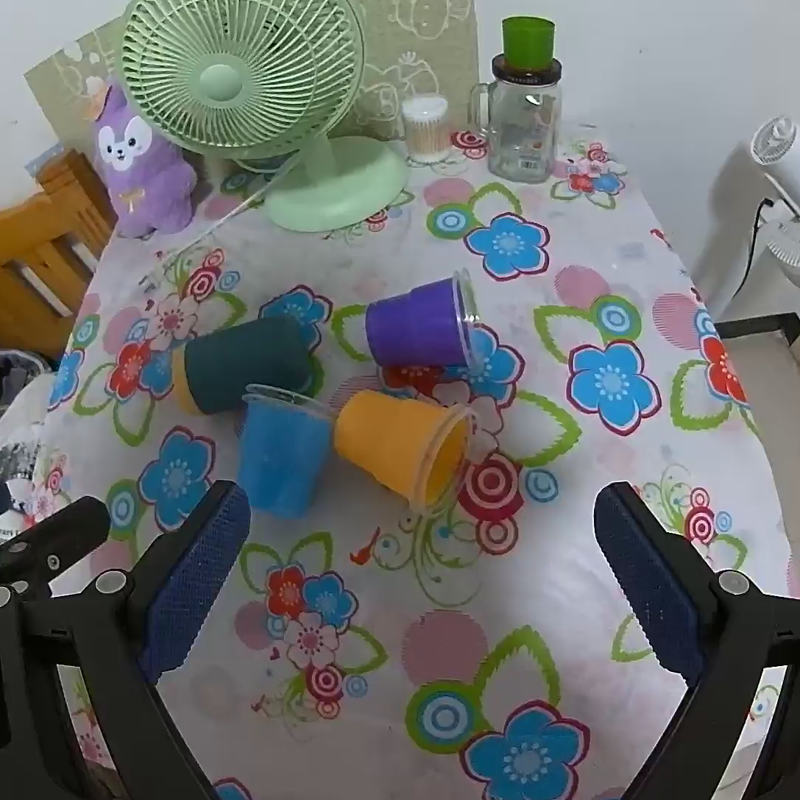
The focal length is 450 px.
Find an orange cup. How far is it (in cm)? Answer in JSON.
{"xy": [410, 444], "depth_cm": 27.7}
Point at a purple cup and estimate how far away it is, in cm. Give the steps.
Location: (418, 327)
Opposite edges: (365, 317), (477, 319)
Apparent span = sqrt((477 - 365)^2 + (319 - 317)^2) = 112 px
Actual span: about 8.6 cm
Depth = focal length * actual span / apparent span = 450 * 8.6 / 112 = 34.6 cm
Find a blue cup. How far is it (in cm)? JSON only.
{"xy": [287, 430], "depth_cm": 29.0}
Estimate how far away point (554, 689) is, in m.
0.236
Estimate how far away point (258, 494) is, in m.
0.282
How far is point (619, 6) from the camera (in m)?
0.408
